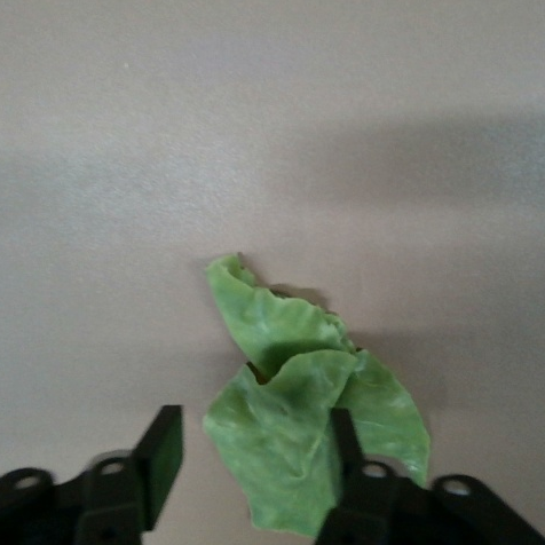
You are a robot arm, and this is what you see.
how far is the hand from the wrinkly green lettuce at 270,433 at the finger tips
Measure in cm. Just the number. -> 0.8
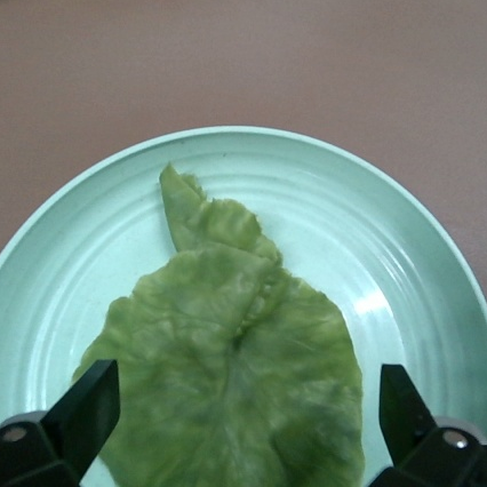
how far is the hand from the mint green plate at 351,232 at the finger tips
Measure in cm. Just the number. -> 7.9
